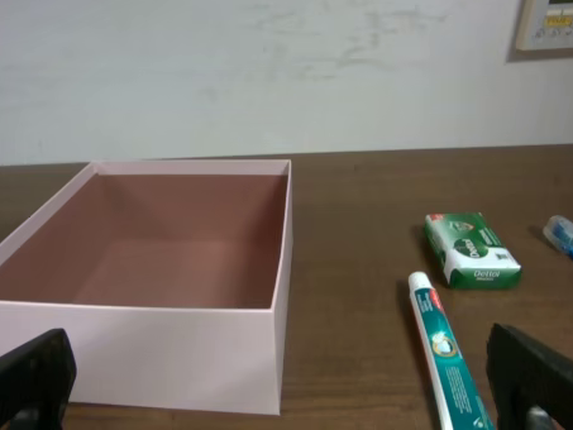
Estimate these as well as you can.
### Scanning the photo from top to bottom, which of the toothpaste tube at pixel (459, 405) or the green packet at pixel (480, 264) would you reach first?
the green packet

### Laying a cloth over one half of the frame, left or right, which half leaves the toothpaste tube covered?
right

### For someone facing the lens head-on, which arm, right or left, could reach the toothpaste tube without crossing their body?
left

